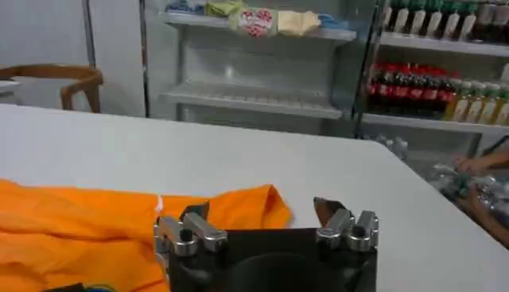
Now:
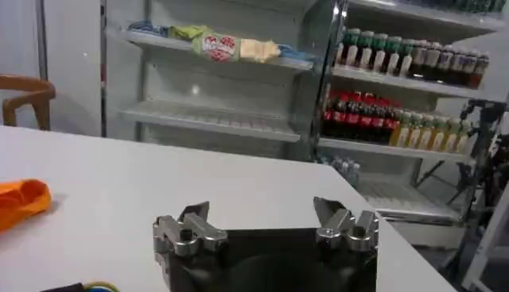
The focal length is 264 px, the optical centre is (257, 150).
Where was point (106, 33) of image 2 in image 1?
[145, 16]
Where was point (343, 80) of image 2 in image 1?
[391, 49]
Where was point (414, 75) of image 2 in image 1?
[477, 38]
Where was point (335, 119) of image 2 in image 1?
[380, 93]
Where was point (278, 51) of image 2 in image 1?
[318, 22]
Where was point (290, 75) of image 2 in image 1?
[331, 48]
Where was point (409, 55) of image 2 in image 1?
[472, 15]
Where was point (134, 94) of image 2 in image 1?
[174, 76]
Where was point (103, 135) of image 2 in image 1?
[147, 116]
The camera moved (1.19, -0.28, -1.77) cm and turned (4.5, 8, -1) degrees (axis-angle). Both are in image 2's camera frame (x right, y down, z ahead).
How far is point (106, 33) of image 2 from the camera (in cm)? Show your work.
Match in image 1: (145, 16)
Lens distortion: small
With the camera's turn undone = (145, 16) rotated by (-4.5, -8, 1) degrees = (106, 30)
Parallax in y = 30 - 33 = -3 px, too small to triangulate
Depth by eye ≈ 107.0 cm
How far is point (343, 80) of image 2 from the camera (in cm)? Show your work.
Match in image 1: (391, 49)
Lens distortion: small
With the camera's turn undone = (391, 49) rotated by (-4.5, -8, 1) degrees = (346, 79)
Parallax in x = 346 - 343 = 3 px, too small to triangulate
Depth by eye ≈ 159.7 cm
